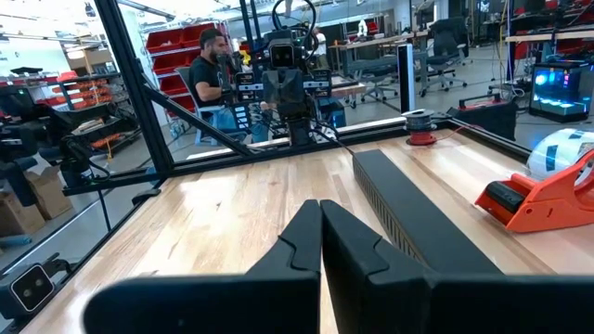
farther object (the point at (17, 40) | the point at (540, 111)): The point at (17, 40).
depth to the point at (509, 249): 32cm.
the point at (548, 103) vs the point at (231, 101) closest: The point at (231, 101).
